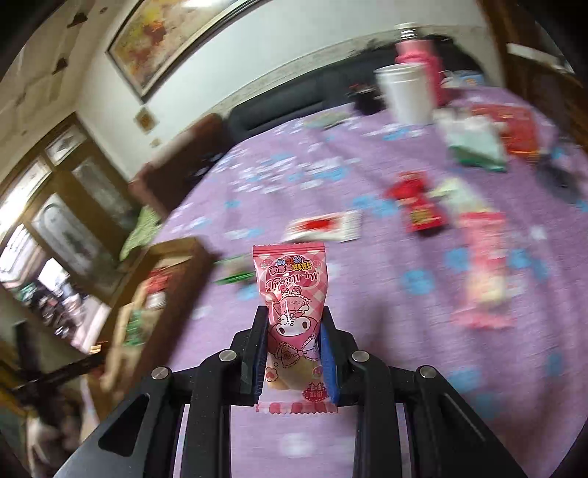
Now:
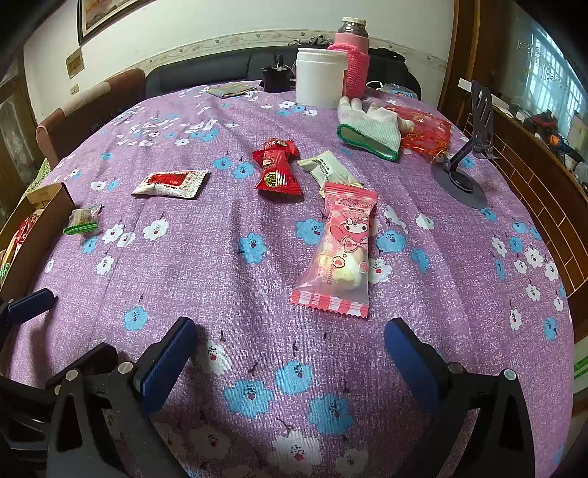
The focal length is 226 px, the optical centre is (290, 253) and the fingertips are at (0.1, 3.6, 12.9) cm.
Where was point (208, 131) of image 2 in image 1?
[333, 170]
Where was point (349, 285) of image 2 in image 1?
[497, 303]
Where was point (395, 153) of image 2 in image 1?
[501, 163]
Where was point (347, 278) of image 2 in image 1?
[497, 297]
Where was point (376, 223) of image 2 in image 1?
[506, 244]
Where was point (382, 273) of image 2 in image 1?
[518, 287]
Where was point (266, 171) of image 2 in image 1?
[409, 208]
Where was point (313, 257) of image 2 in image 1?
[465, 283]
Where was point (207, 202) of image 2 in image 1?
[363, 243]
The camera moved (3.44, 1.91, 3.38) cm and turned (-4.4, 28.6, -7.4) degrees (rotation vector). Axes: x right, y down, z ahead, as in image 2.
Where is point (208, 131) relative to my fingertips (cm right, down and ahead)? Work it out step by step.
In image 1: (333, 170)
Lens distortion: too large to triangulate
Depth by eye ≈ 25.2 cm
Right of the camera ≈ -10.7 cm
Down from the camera ≈ -16.1 cm
From the fingertips = (right, down, depth) - fingertips = (-10.7, -16.1, 25.2) - (0.1, 3.6, 12.9) = (-10.8, -19.7, 12.3) cm
Between the fingers? no
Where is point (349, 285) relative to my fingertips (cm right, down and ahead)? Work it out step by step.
In image 1: (497, 303)
Lens distortion: too large to triangulate
Depth by eye ≈ 11.6 cm
Right of the camera = (x - centre x) · depth / focal length = (349 - 290) · 11.6 / 226 = 3.0 cm
Down from the camera = (y - centre y) · depth / focal length = (285 - 253) · 11.6 / 226 = 1.6 cm
From the fingertips = (right, down, depth) - fingertips = (3.0, 1.6, 11.6) - (0.1, 3.6, 12.9) = (2.9, -2.0, -1.3) cm
Between the fingers? no
